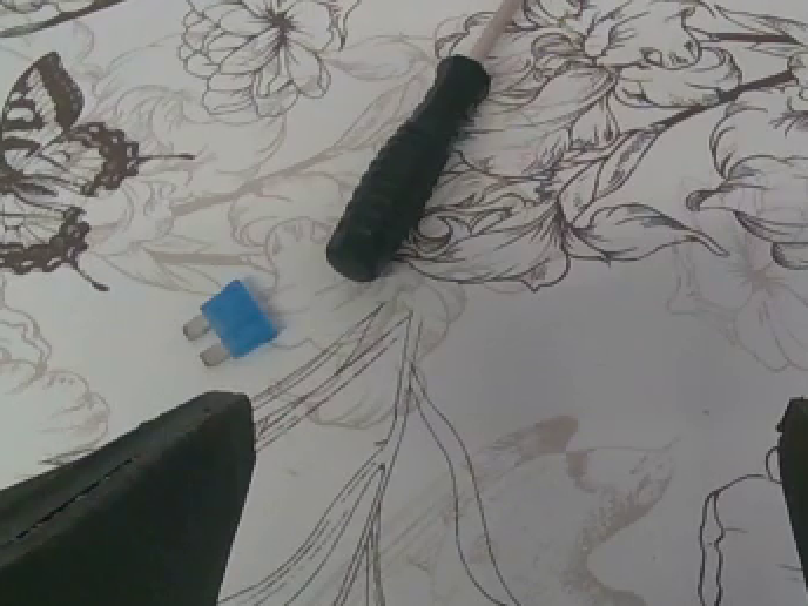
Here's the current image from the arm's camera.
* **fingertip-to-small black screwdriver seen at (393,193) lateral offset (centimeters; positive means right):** -2.9
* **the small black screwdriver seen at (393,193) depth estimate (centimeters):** 23.6
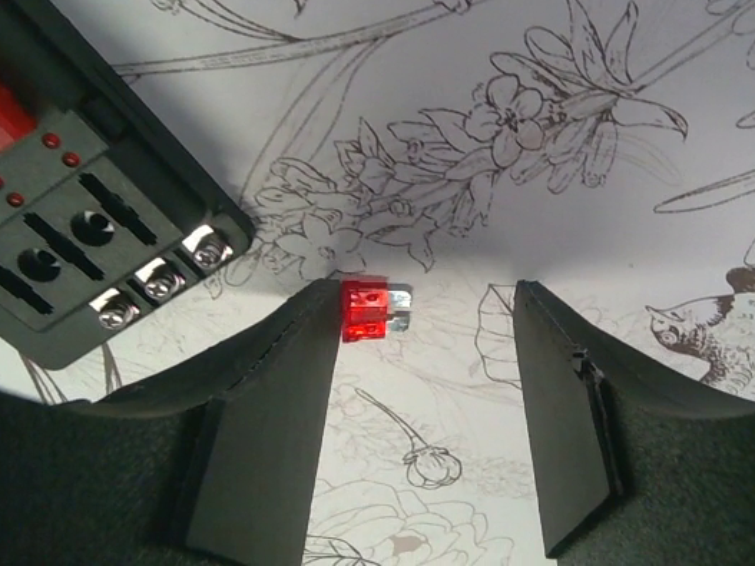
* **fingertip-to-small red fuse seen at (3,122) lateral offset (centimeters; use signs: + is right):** -6.8
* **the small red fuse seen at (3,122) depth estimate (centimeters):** 9.5
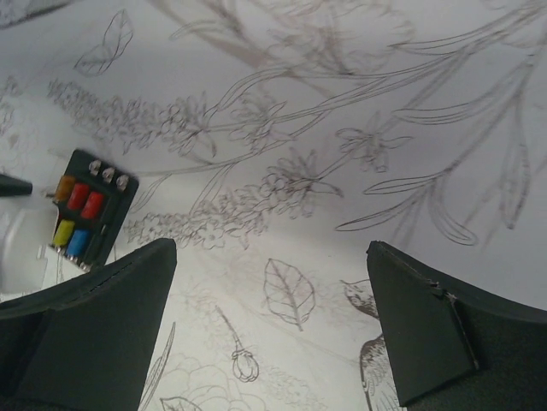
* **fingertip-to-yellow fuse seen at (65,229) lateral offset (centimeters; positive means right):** -15.1
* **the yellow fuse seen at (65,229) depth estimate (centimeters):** 24.7
